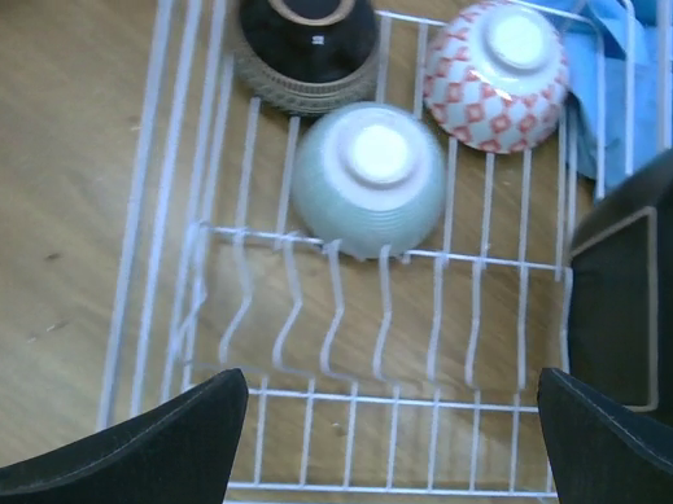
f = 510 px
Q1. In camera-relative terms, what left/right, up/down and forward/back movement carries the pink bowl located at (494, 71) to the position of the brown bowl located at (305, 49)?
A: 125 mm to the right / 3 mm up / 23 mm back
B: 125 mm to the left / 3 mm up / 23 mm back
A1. B

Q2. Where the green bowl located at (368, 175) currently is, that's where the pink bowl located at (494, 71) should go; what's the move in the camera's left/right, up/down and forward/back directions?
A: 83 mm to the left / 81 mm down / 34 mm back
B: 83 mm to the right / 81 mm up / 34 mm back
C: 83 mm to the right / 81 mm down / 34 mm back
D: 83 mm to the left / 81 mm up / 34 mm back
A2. A

